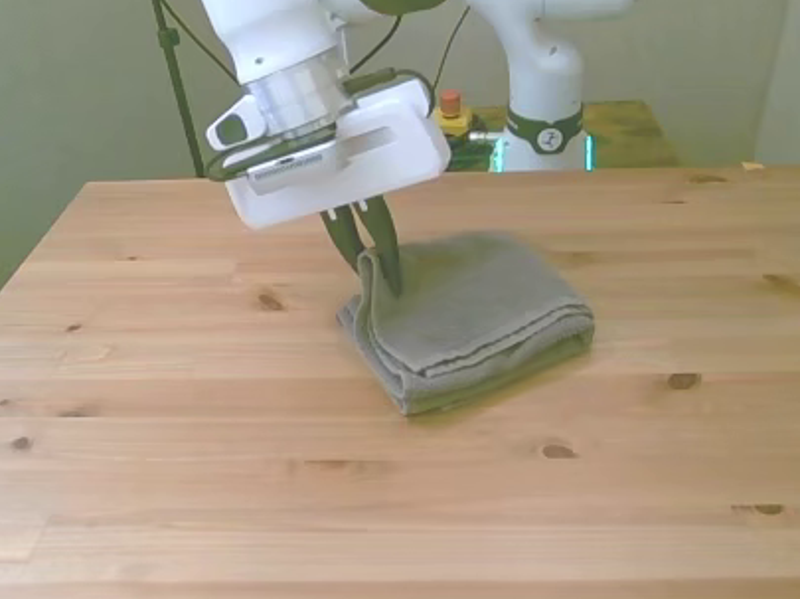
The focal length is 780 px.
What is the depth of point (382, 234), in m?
0.69
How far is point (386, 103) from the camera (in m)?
0.62
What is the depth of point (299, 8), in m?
0.61
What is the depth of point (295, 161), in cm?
67.0
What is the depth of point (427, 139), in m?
0.63
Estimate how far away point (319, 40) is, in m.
0.62
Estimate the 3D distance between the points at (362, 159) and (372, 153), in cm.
1.1
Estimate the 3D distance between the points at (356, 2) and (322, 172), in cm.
14.3
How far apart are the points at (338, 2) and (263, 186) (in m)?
0.17
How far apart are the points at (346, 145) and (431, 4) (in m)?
0.13
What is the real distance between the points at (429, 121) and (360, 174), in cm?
7.4
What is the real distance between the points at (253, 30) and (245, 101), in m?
0.06
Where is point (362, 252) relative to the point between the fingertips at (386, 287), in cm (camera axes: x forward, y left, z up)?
-0.6, 2.1, 3.3
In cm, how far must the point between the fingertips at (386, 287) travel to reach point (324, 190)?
11.2
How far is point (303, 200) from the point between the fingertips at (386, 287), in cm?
11.3
